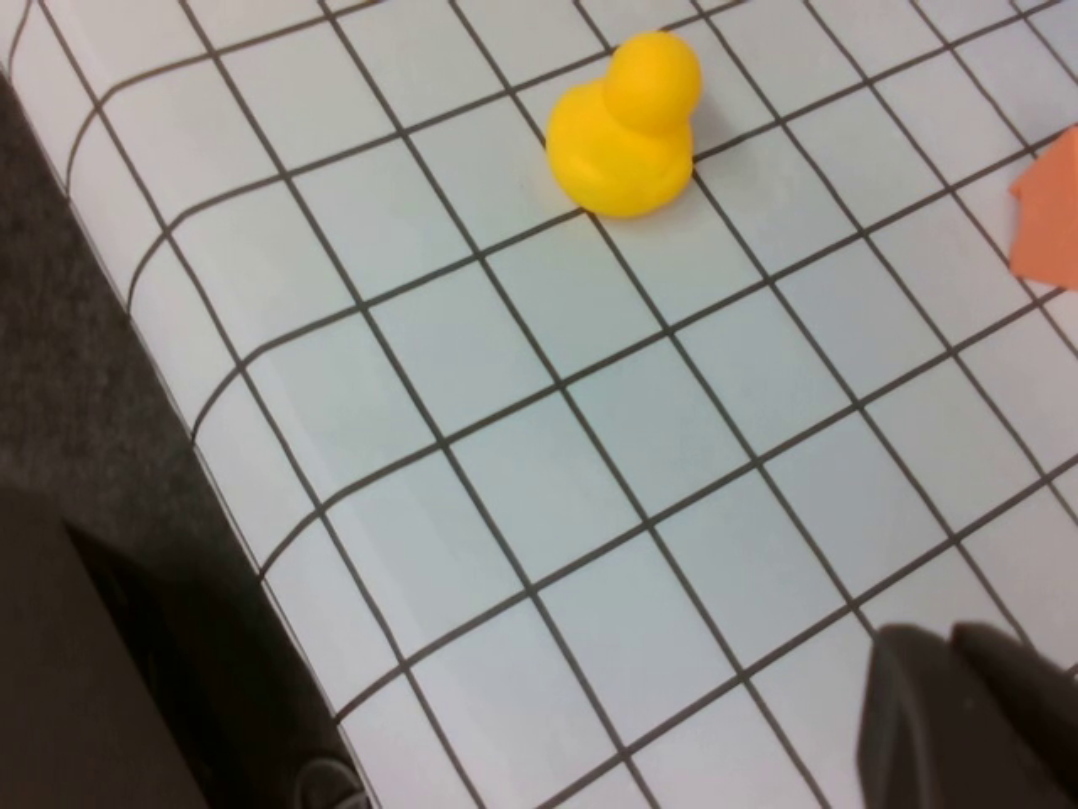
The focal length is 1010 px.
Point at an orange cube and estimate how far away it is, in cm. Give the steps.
Position in the image: (1046, 245)
Edge pixels: (1044, 152), (1044, 282)
Apparent size = 282 − 152 = 130 px
True size ≈ 4.0 cm
Depth = focal length × true size ÷ apparent size = 1010 × 4.0 ÷ 130 = 31.1 cm
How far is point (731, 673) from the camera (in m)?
0.270
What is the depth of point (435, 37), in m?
0.342
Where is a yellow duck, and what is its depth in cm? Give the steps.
Position in the image: (619, 135)
Edge pixels: (612, 214), (633, 37)
Apparent size = √((633 − 612)² + (214 − 37)²) = 178 px
True size ≈ 5.1 cm
Depth = focal length × true size ÷ apparent size = 1010 × 5.1 ÷ 178 = 28.9 cm
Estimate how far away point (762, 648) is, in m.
0.273
